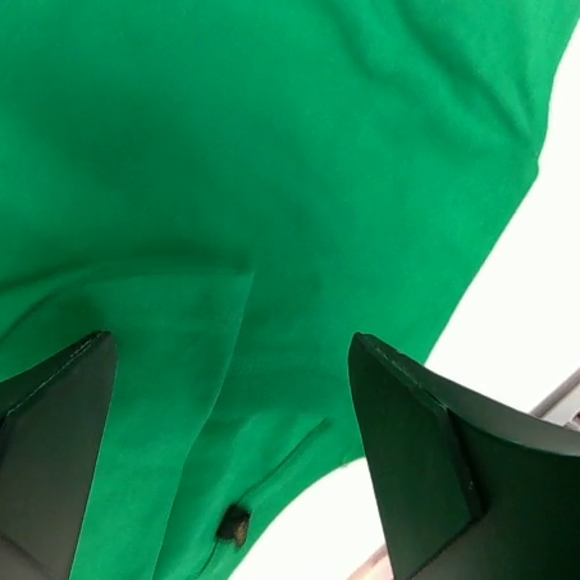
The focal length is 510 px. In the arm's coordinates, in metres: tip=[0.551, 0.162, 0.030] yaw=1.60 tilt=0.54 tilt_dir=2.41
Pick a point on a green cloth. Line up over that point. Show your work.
Green cloth: pixel (229, 167)
Going straight down, the gripper lands at: (209, 311)
Gap right in the image ≈ 0.008 m
Gap up in the image ≈ 0.047 m
Image right, in the arm's axes = (cos(yaw), sin(yaw)) = (cos(1.60), sin(1.60)) = (-0.029, 1.000)
Image up, in the arm's axes = (-sin(yaw), cos(yaw)) = (-1.000, -0.029)
Move = gap right * image right + gap up * image up = 0.008 * (-0.029, 1.000) + 0.047 * (-1.000, -0.029) = (-0.047, 0.007) m
Goal = tip + move = (0.551, 0.162) + (-0.047, 0.007) = (0.504, 0.169) m
Distance to move = sqrt((-0.047)^2 + 0.007^2) = 0.048 m
Already lined up (within 0.02 m)? 0.048 >= 0.02, so no
